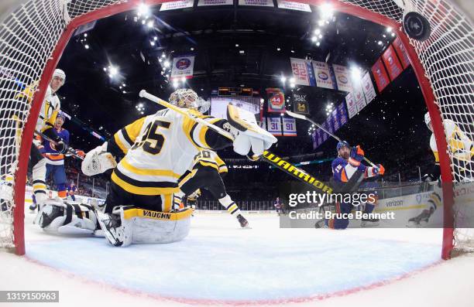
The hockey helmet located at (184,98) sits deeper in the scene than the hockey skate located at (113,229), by 0.8 m.
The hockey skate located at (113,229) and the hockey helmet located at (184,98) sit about 1.2 m from each other.
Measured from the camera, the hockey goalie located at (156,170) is 2.2 m away.
